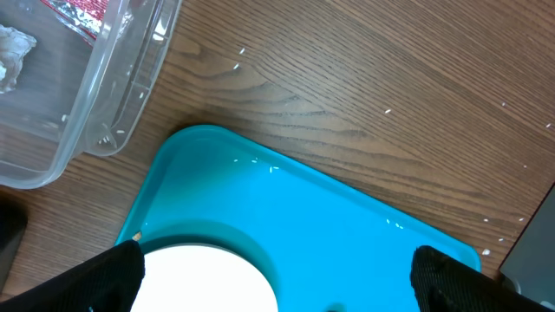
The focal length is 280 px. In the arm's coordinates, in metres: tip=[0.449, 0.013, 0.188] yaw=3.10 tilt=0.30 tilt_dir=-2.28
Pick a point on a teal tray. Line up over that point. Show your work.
Teal tray: at (230, 196)
Spot straight below the gripper: (241, 150)
Offset right in the picture ≈ -0.012 m
Offset up in the picture ≈ -0.048 m
Picture right, in the arm's axes = (cos(yaw), sin(yaw)) = (cos(3.10), sin(3.10)) = (-0.999, 0.042)
Picture up, in the arm's axes = (-sin(yaw), cos(yaw)) = (-0.042, -0.999)
Move = offset right × picture right + offset up × picture up = -0.012 × (-0.999, 0.042) + (-0.048) × (-0.042, -0.999) = (0.014, 0.047) m
New position = tip + move = (0.449, 0.013) + (0.014, 0.047) = (0.463, 0.060) m
Distance to move = √(0.014² + 0.047²) = 0.049 m
Lined up already (within 0.02 m)? 0.049 ≥ 0.02, so no
